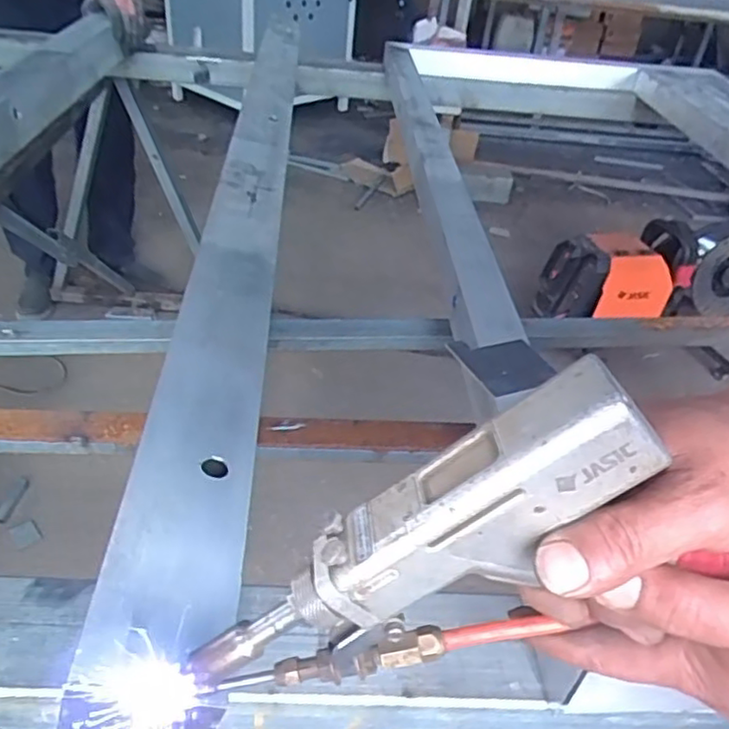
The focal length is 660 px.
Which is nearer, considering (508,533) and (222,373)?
(508,533)

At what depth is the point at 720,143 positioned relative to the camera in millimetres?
1299

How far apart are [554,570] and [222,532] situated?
0.740ft

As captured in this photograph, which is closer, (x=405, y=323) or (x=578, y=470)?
(x=578, y=470)

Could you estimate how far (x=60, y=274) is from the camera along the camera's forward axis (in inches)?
88.77

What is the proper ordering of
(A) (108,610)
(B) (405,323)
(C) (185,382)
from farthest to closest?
1. (B) (405,323)
2. (C) (185,382)
3. (A) (108,610)

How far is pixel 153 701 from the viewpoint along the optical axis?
29.9cm

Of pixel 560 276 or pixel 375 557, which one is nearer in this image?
pixel 375 557

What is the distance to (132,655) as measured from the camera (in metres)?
0.312

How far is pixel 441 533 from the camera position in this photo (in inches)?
9.15

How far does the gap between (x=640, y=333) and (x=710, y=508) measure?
70.0 cm

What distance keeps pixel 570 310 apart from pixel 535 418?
194.0 cm

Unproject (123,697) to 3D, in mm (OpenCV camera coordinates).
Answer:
(-111, 153, 297)

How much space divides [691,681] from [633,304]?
1947 millimetres

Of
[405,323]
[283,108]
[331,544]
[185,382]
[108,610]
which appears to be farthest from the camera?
[283,108]

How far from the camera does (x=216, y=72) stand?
160.8 centimetres

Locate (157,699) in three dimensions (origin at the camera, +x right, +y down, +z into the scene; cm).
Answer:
(-9.6, 15.5, 29.9)

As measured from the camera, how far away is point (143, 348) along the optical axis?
29.40 inches

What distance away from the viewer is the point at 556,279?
210.9cm

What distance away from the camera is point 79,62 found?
1197mm

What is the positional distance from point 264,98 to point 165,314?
52.46 inches

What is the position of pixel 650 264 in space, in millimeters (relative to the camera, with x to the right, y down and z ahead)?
(864, -302, 2033)

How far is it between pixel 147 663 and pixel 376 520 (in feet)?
0.494
